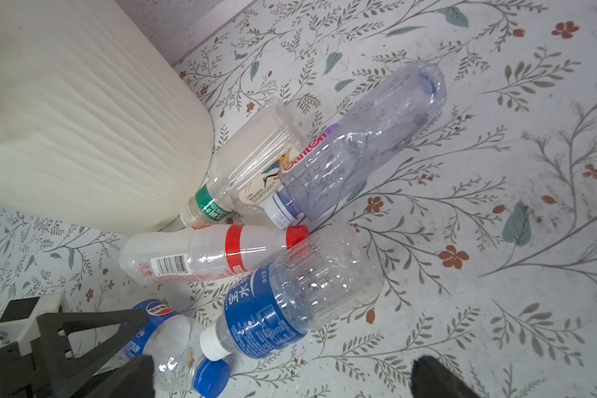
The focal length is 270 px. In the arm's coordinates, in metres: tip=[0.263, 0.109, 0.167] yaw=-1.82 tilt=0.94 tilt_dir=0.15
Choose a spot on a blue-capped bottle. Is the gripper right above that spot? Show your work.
Blue-capped bottle: at (173, 355)
Where the gripper would land: (370, 348)
Gap right in the picture ≈ -0.166 m
Gap up in the picture ≈ -0.007 m
Picture right, in the arm's axes = (cos(yaw), sin(yaw)) = (cos(-1.82), sin(-1.82)) = (-0.247, -0.969)
Picture up, in the arm's axes = (-sin(yaw), cos(yaw)) = (0.969, -0.247)
Move = gap right × picture right + gap up × picture up = -0.166 × (-0.247, -0.969) + (-0.007) × (0.969, -0.247) = (0.034, 0.163) m
Goal = tip + move = (0.263, 0.109) + (0.034, 0.163) = (0.297, 0.272) m
Length of the move = √(0.034² + 0.163²) = 0.167 m
Lined up (within 0.02 m)? 0.167 ≥ 0.02, so no
